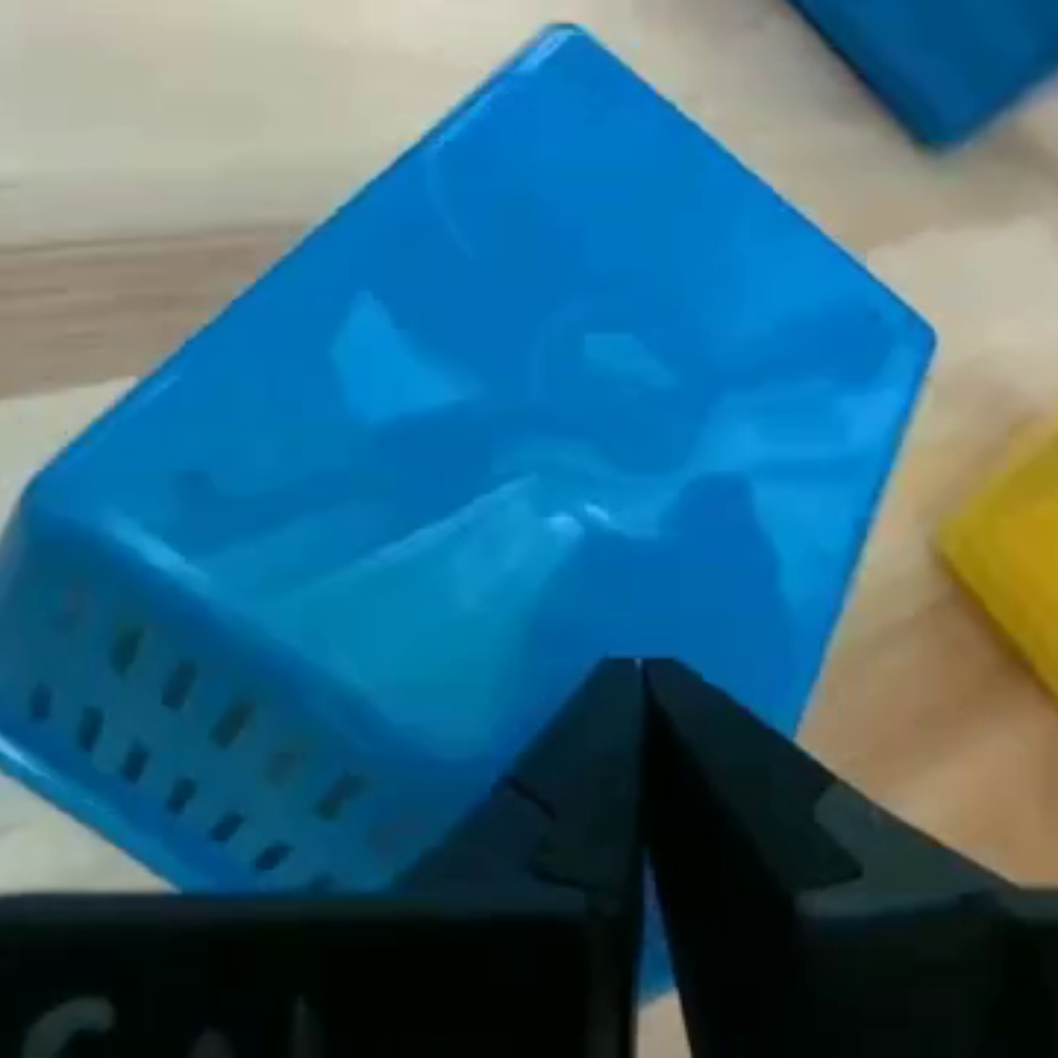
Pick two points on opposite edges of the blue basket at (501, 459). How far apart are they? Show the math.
Real size ≈ 13.3 cm
Opposite edges: (127, 851), (828, 242)
Size in pixels = √((828 − 127)² + (851 − 242)²) = 929 px
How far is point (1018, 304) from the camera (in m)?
0.293
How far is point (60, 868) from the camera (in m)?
0.128
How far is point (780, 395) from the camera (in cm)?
13.5
